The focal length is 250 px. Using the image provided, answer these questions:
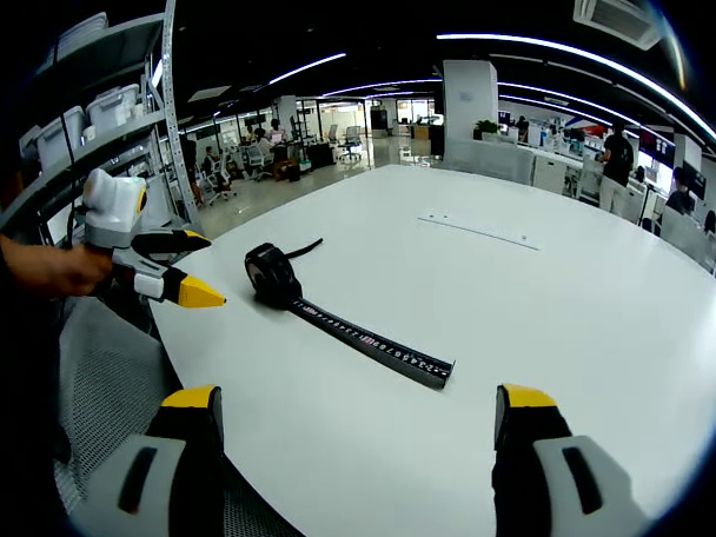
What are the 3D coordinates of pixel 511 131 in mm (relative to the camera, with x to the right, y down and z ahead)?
(3099, -2804, 3774)

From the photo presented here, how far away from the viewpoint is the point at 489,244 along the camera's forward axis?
1.496 ft

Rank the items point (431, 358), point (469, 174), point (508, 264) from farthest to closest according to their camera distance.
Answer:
point (469, 174) > point (508, 264) > point (431, 358)

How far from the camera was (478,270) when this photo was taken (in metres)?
0.39

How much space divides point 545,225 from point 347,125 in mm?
5942

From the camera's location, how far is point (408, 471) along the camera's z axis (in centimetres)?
15.7

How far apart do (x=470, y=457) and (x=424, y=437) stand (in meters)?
0.05

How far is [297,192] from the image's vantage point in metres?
3.52

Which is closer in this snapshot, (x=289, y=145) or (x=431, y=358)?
(x=431, y=358)

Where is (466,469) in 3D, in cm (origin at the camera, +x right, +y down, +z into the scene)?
(9.4, 17.4, 14.7)

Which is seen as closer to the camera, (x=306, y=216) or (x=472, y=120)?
(x=306, y=216)

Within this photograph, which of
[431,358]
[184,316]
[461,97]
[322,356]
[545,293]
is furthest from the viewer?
[461,97]

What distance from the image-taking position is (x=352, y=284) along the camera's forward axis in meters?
0.39

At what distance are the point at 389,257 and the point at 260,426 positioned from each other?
34.1 cm

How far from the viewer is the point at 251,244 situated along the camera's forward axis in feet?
1.81

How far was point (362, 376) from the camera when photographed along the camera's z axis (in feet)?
0.82

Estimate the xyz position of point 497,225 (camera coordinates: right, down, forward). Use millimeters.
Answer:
(334, -104, 525)

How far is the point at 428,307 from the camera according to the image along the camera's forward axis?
32.8 centimetres

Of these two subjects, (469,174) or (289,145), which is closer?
(469,174)

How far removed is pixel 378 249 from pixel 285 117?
6289mm

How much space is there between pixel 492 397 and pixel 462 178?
912mm

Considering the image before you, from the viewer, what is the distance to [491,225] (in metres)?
0.52

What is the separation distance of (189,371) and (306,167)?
5030 millimetres
